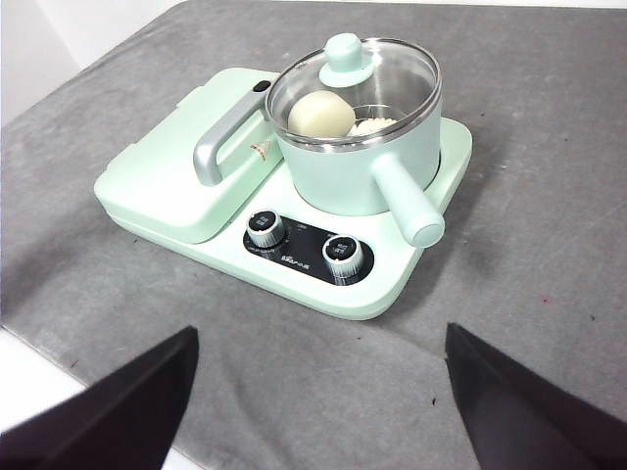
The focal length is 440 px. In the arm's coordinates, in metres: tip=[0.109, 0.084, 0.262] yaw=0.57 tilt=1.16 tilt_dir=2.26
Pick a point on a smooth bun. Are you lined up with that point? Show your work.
Smooth bun: at (320, 115)
Spot straight below the gripper: below the image
Offset right in the image ≈ -0.030 m
Offset up in the image ≈ 0.310 m
Image right, in the arm's axes = (cos(yaw), sin(yaw)) = (cos(0.57), sin(0.57)) = (0.842, 0.540)
Image up, in the arm's axes = (-sin(yaw), cos(yaw)) = (-0.540, 0.842)
Move = offset right * image right + offset up * image up = -0.030 * (0.842, 0.540) + 0.310 * (-0.540, 0.842) = (-0.193, 0.245) m
Goal = tip + move = (0.109, 0.084) + (-0.193, 0.245) = (-0.084, 0.329) m
Length of the move = sqrt((-0.193)^2 + 0.245^2) = 0.312 m
Lined up (within 0.02 m)? 0.312 >= 0.02, so no
